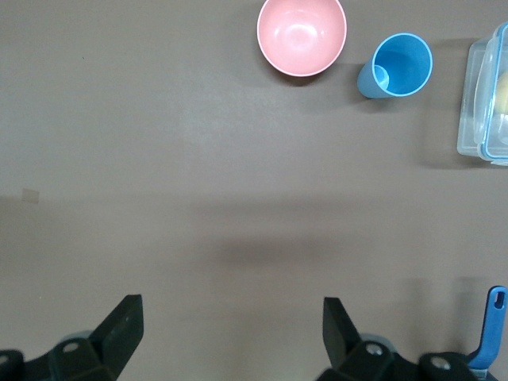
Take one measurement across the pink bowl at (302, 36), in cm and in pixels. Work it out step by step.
True size ≈ 13.6 cm
Edges: (257, 38), (345, 38)
Apparent size = 345 - 257 = 88 px
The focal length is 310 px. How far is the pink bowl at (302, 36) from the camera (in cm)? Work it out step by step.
Distance from the camera = focal length · true size / apparent size = 310 · 13.6 / 88 = 47.9 cm
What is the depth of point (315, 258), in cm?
56.5
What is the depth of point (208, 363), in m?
0.594
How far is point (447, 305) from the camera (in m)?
0.579
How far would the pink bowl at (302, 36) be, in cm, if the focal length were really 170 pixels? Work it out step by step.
Distance from the camera = focal length · true size / apparent size = 170 · 13.6 / 88 = 26.3 cm
